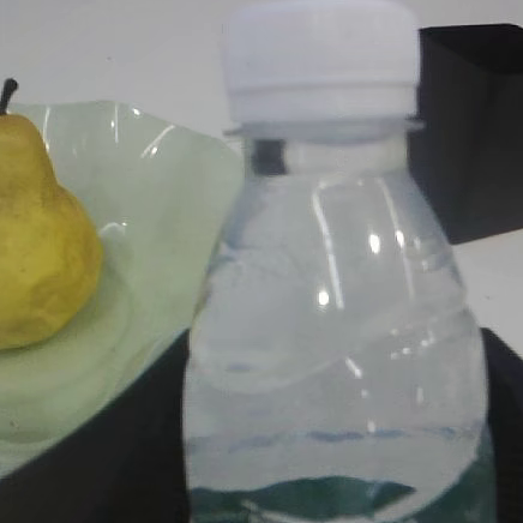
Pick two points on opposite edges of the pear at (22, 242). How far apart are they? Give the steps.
Actual span: about 8.9 cm
Edges: (22, 116), (22, 346)
Span in pixels = 346 - 116 = 230 px
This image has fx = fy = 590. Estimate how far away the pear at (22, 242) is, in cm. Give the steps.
Depth = focal length * actual span / span in pixels = 590 * 8.9 / 230 = 22.8 cm
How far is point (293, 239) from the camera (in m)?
0.089
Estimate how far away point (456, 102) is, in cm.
31.8
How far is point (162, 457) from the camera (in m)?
0.085
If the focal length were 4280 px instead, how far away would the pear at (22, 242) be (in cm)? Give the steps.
Depth = focal length * actual span / span in pixels = 4280 * 8.9 / 230 = 165.6 cm
